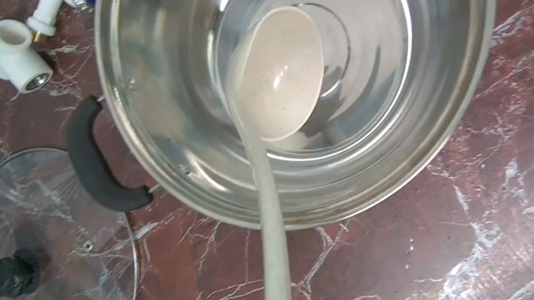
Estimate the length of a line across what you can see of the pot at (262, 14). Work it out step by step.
Actual size ≈ 25.7 cm
Endpoints: (96, 14), (494, 14)
Apparent size = 494 − 96 = 398 px
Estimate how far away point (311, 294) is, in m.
0.341
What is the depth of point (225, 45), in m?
0.354
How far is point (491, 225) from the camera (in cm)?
30.4
